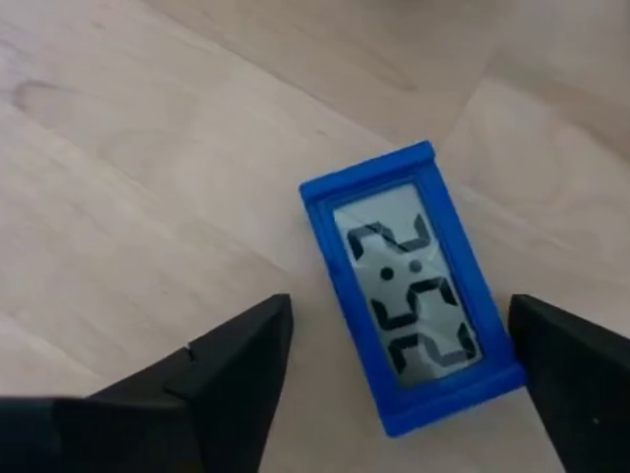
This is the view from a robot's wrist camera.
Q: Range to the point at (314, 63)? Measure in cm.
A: The camera is 13 cm from the point at (314, 63).
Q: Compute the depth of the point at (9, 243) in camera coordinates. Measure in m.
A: About 0.12 m.
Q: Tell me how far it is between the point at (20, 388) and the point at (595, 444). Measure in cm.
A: Just about 13 cm.
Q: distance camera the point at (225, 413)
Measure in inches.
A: Roughly 3 in.
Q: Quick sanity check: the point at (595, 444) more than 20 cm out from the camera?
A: no
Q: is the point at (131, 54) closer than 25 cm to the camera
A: yes
